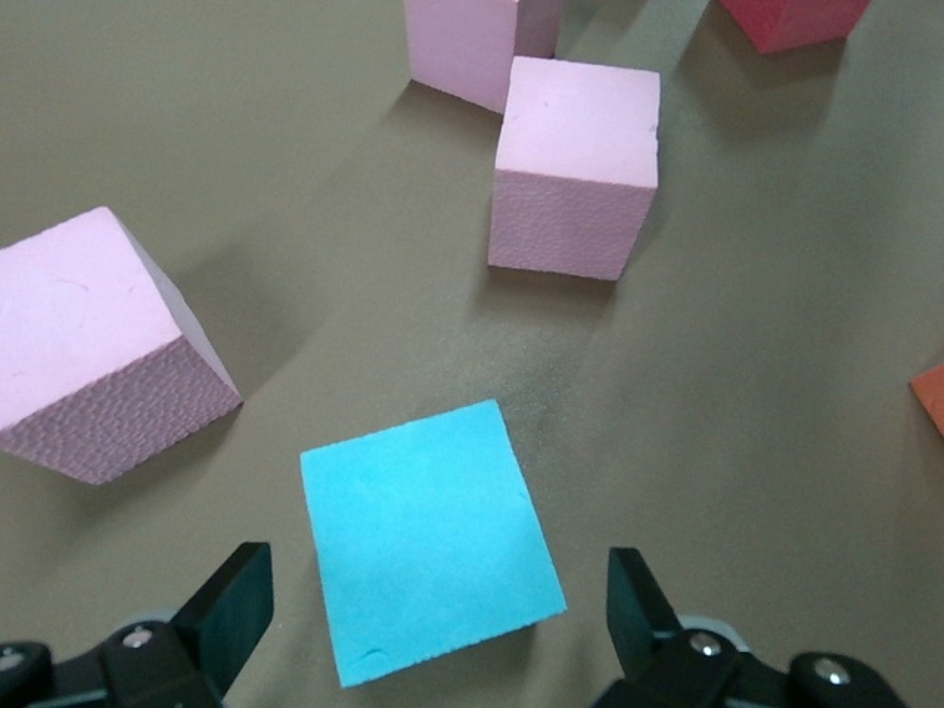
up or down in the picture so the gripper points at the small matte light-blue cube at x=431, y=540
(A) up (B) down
(A)
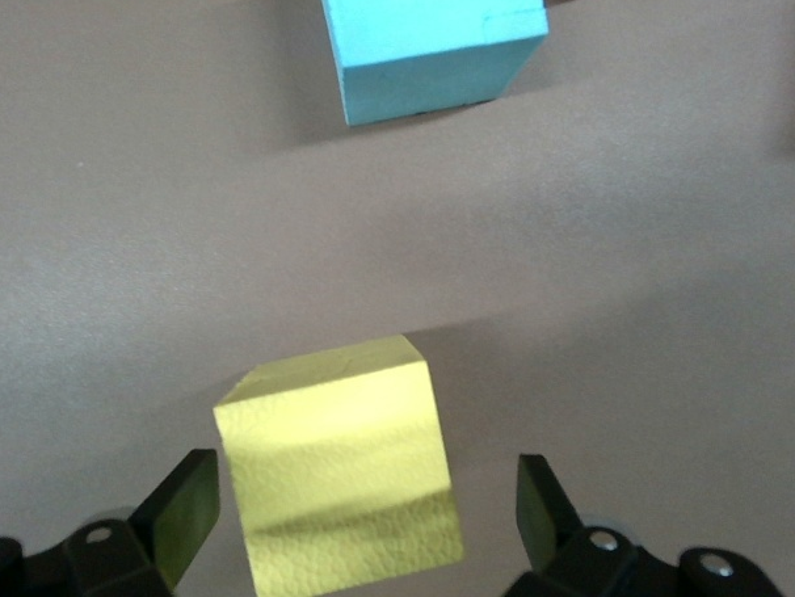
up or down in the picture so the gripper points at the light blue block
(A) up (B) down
(A)
